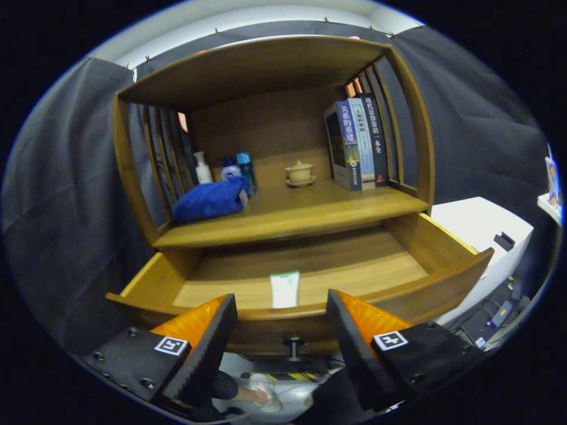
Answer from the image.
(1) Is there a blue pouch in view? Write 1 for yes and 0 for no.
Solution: 1
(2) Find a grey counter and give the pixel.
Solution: I'd need a view that shows the grey counter, and this one doesn't.
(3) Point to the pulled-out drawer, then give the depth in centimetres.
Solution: x=305, y=277, 37.2 centimetres
